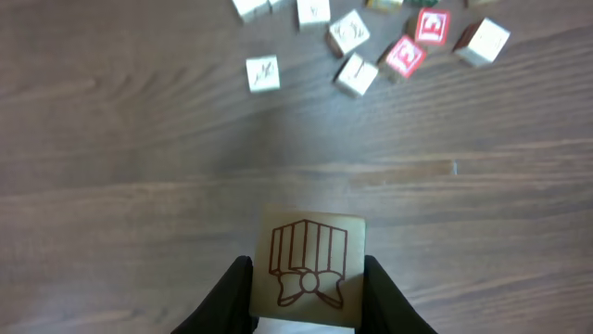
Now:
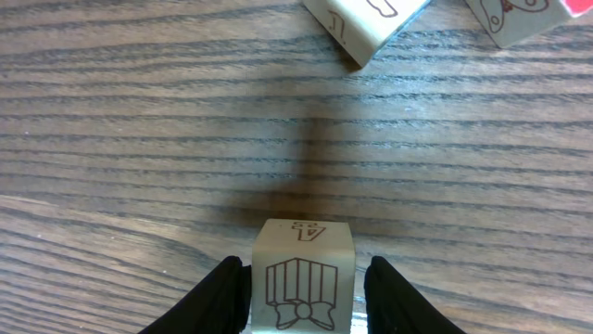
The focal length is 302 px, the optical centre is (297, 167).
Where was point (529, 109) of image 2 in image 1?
[410, 98]
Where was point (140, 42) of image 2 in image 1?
[281, 104]
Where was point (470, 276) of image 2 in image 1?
[406, 155]
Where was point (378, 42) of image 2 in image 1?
[362, 94]
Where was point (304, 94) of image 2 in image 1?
[339, 109]
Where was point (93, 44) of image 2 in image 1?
[264, 109]
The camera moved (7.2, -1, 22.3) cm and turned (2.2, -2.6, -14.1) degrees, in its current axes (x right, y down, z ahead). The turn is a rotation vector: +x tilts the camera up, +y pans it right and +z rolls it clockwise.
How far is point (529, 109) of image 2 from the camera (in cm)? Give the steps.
Same point in image 1: (410, 98)
Lens distortion: small
Corrected for the turn = (410, 98) rotated by (-2.2, 2.6, 14.1) degrees = (437, 140)
Disparity in x = 437 − 529 = -92 px
Pixels from centre = 437 − 297 = 140 px
Depth = (focal length × move right − pixels from centre × move ahead) ÷ disparity = (302 × 7.2 − 140 × 22.3) ÷ (-92) = (2174.4 − 3122) ÷ (-92) = -947.6 ÷ (-92) = 10.3 cm
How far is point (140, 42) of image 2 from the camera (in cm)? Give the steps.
Same point in image 1: (281, 104)
Lens distortion: small
Corrected for the turn = (281, 104) rotated by (-2.2, 2.6, 14.1) degrees = (309, 116)
Disparity in x = 309 − 140 = 169 px
Pixels from centre = 309 − 297 = 12 px
Depth = (focal length × move right − pixels from centre × move ahead) ÷ disparity = (302 × 7.2 − 12 × 22.3) ÷ 169 = (2174.4 − 267.6) ÷ 169 = 1906.8 ÷ 169 = 11.3 cm
